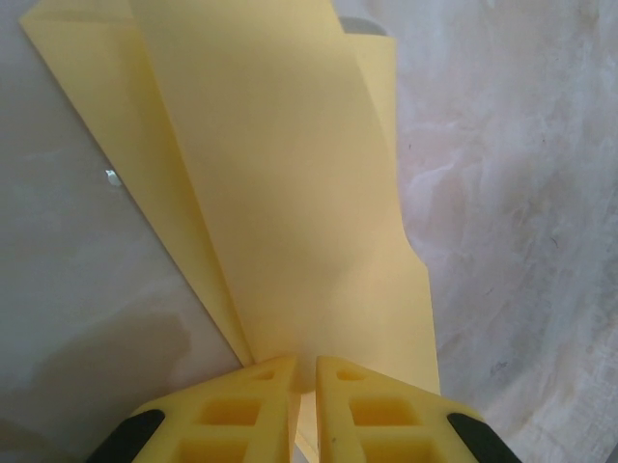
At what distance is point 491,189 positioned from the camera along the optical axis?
0.445 ft

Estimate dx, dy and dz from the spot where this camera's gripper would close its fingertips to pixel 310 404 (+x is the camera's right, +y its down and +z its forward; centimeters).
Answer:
(0.1, 1.0, 0.5)

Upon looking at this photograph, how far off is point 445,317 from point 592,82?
133 mm

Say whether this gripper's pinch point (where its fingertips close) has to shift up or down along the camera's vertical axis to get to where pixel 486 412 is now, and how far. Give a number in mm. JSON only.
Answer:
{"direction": "down", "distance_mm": 46}

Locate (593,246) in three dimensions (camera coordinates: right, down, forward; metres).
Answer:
(0.167, 0.007, 0.216)

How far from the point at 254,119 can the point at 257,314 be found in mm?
42

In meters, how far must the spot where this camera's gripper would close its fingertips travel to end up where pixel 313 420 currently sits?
0.016

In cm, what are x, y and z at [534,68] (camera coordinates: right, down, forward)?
(8.5, -6.1, 13.7)

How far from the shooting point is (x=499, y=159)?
135mm

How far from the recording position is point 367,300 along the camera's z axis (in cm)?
10.5

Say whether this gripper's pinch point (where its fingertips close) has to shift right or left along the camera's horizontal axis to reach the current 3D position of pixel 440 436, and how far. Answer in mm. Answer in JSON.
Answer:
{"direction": "right", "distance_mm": 20}

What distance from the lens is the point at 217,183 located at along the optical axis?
74 mm

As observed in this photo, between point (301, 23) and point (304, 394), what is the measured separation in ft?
0.283

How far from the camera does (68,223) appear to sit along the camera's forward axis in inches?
2.38

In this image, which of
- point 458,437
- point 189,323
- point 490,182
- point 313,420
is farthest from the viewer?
point 490,182

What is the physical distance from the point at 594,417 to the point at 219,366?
34.6 cm

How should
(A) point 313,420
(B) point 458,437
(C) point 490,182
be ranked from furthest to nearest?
(C) point 490,182
(A) point 313,420
(B) point 458,437

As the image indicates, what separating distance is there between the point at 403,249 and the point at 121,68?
0.084 meters

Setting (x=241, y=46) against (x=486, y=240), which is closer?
(x=241, y=46)

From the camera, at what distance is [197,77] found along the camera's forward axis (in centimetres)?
6.7

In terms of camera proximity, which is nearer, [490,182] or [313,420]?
[313,420]

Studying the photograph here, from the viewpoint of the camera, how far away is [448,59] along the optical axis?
10.8 centimetres

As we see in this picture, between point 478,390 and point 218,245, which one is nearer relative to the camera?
point 218,245

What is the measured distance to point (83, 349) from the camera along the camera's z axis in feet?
0.215

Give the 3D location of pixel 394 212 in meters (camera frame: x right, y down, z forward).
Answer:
(0.026, -0.006, 0.106)

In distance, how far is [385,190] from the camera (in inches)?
4.02

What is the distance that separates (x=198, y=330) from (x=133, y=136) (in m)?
0.040
